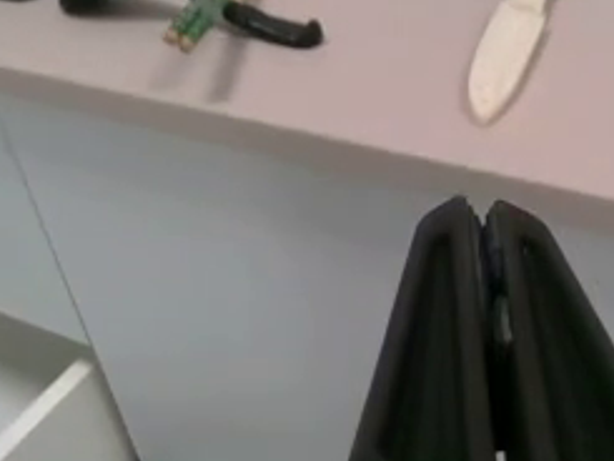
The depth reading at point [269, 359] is 50.8 centimetres.
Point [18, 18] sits 50.1 centimetres from the camera.
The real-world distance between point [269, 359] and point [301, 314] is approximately 6.1 centimetres.
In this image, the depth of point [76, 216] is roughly 52.1 centimetres.
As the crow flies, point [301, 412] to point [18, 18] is 29.0 centimetres.
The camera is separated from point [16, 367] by 85.6 centimetres.
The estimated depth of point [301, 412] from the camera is 52.4 centimetres.
